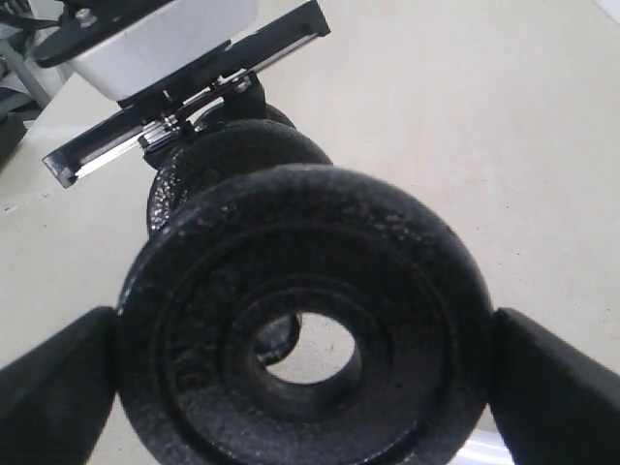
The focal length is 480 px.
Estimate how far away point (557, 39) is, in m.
0.635
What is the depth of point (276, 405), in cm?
11.5
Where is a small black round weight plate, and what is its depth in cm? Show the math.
Pixel: (327, 241)
Opposite edges: (119, 315), (490, 315)
Apparent span = 490 − 119 = 371 px
Actual span ≈ 8.4 cm
Distance from the camera = focal length × actual span ÷ apparent span = 480 × 8.4 ÷ 371 = 10.9 cm
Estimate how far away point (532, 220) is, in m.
0.390
